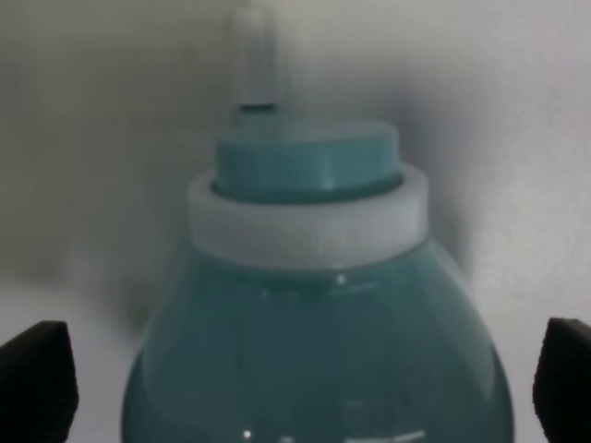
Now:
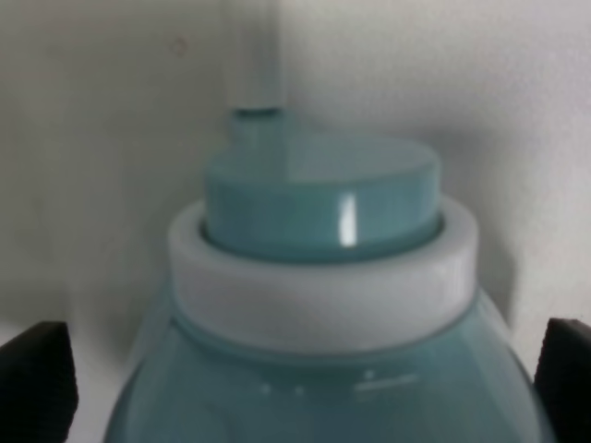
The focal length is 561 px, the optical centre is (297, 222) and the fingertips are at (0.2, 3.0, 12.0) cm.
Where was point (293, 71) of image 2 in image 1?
[287, 77]
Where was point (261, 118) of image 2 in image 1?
[261, 112]
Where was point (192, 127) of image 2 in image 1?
[203, 126]
